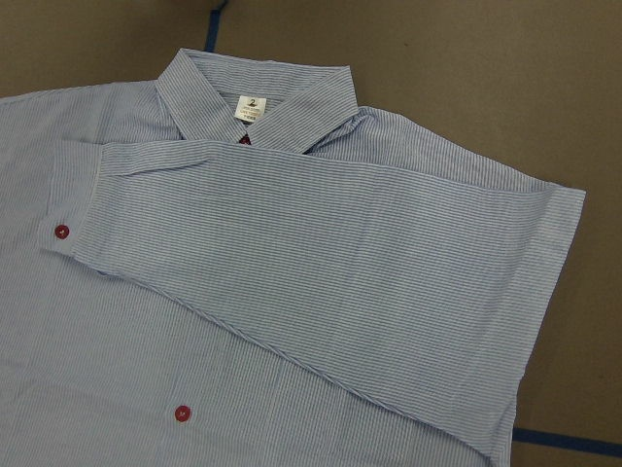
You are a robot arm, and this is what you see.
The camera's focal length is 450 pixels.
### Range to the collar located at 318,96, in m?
approximately 0.40 m

